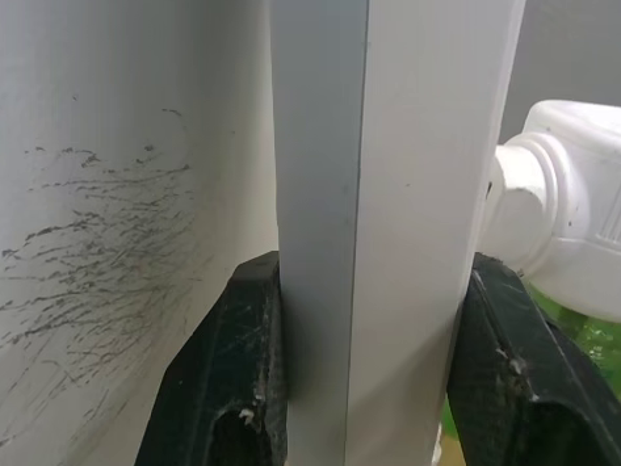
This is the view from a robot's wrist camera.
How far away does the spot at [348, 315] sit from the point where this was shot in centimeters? 7.3cm from the camera.
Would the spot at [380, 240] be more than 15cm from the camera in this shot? no
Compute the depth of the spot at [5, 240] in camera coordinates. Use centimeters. 6.7cm or so.
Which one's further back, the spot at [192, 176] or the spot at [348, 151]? My answer is the spot at [192, 176].
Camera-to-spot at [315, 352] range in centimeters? About 7.9cm from the camera.
